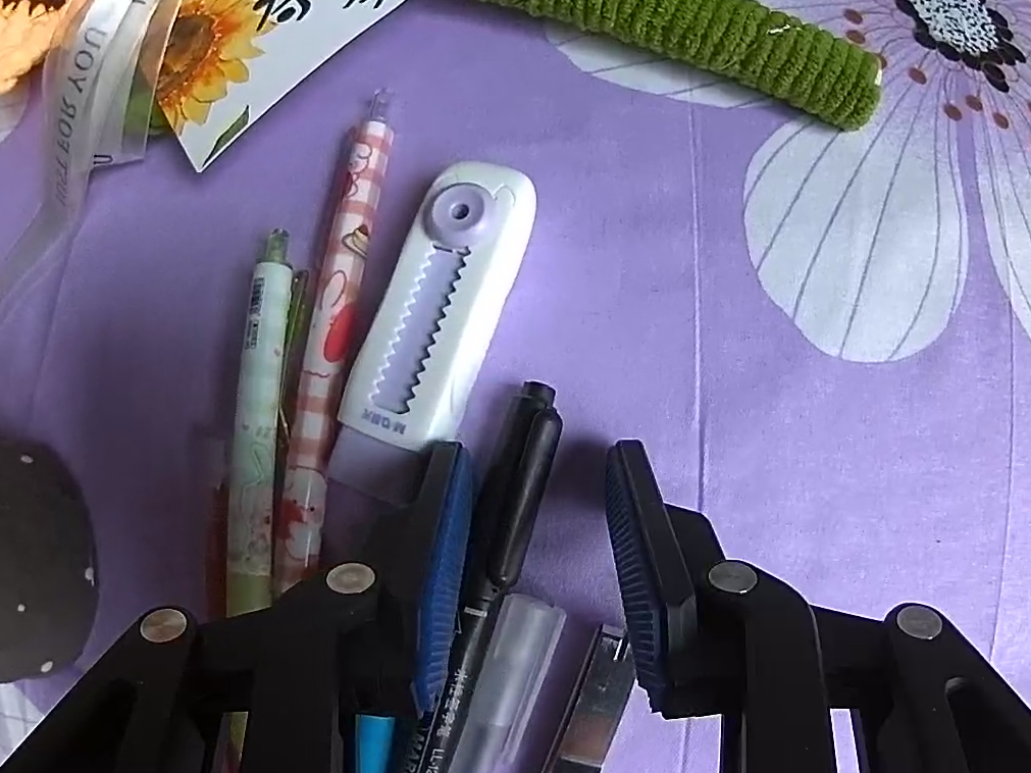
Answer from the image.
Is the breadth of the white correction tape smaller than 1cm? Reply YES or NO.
NO
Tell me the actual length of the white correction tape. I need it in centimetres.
6.6cm
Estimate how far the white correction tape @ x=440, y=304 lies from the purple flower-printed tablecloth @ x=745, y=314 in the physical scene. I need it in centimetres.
6.8cm
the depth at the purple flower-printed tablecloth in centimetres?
13.8cm
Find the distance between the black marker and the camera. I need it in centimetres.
12.0cm
